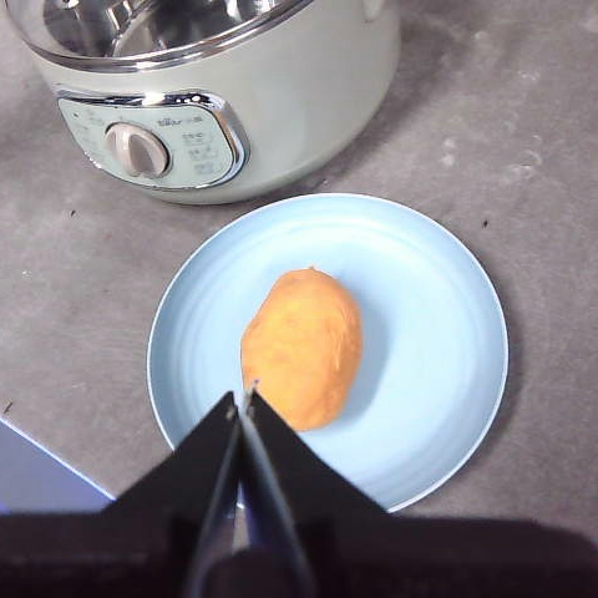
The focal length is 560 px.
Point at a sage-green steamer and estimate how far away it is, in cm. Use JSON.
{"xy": [208, 95], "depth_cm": 31.0}
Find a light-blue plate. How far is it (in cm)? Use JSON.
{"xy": [431, 336], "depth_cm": 32.3}
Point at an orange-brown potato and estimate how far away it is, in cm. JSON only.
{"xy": [304, 346], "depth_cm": 28.6}
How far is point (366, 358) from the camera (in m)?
0.33
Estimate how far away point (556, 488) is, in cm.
27.7
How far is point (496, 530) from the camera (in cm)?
5.7
